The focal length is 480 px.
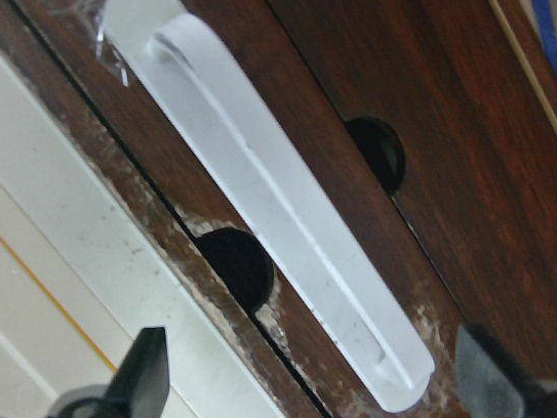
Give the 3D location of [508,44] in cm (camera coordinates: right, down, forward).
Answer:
(11.1, -8.0, 23.2)

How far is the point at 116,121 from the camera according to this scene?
0.581 ft

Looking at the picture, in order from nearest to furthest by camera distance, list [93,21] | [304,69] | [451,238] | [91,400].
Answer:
[91,400]
[93,21]
[304,69]
[451,238]

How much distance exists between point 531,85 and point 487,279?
0.098 m

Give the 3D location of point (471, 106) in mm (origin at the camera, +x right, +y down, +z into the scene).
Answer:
(91, -49, 227)

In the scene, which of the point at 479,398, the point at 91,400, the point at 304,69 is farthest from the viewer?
the point at 304,69

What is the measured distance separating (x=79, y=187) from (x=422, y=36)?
16.0cm

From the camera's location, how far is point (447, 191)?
8.87 inches

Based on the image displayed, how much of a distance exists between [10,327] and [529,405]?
169mm

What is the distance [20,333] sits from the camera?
177 millimetres

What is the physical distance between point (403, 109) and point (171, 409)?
0.532 feet

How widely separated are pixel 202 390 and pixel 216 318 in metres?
0.032

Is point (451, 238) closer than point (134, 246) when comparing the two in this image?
No

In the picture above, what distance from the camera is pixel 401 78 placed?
0.214 meters

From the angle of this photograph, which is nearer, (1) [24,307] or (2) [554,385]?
(2) [554,385]

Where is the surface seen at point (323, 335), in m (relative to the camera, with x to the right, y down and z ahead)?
(0.019, 0.054, 0.205)

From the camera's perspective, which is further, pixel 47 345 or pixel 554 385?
pixel 47 345

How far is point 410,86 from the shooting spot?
0.709 ft

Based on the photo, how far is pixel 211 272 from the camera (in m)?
0.190

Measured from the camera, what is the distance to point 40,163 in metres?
0.174

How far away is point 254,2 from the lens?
0.191m

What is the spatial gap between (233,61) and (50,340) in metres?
0.123

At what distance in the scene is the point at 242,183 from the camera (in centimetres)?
18.0
